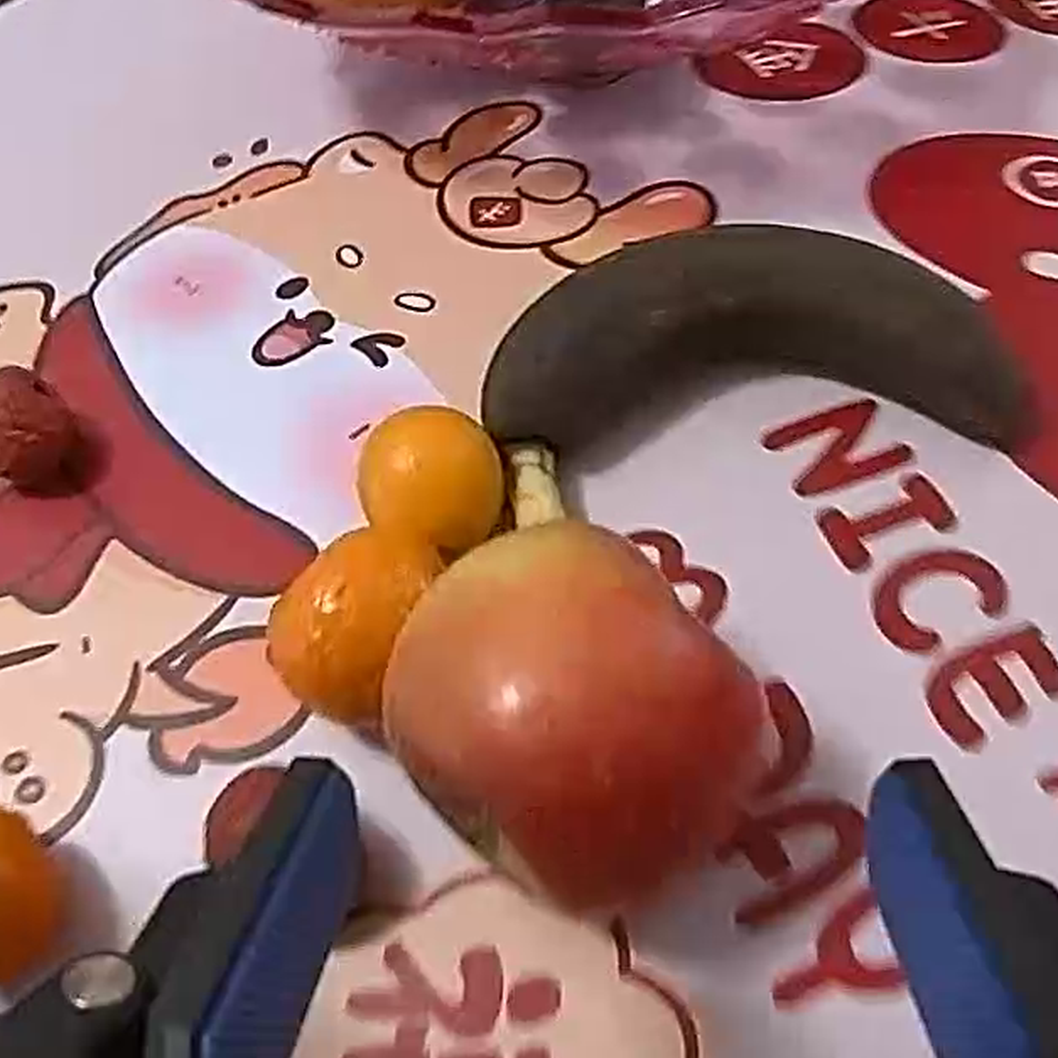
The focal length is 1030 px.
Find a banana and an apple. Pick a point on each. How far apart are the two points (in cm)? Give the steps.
Banana: pixel (761, 326), depth ≈ 24.6 cm
Apple: pixel (576, 714), depth ≈ 15.0 cm
Offset in the image plane ≈ 8.5 cm
Depth offset = 24.6 - 15.0 = 9.6 cm
Distance = √(offset in the image plane² + depth offset²) = √(8.5² + 9.6²) = 12.8 cm
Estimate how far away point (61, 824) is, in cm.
20.2
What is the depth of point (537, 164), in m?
0.314
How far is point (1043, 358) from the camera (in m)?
0.257
